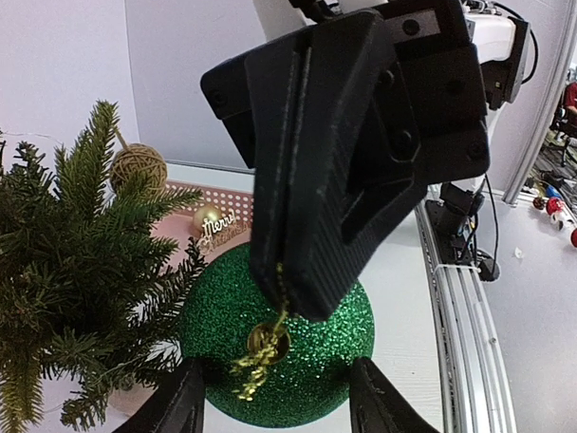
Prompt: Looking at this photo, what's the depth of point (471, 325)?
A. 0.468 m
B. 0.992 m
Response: A

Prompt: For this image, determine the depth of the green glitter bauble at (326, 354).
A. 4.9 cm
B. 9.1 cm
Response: B

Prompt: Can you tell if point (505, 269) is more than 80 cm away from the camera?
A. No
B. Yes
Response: A

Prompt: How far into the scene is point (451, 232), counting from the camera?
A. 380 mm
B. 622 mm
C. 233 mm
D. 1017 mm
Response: B

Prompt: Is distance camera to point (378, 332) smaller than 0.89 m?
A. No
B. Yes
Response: B

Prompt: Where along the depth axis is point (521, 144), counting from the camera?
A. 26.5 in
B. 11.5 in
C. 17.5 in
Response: A

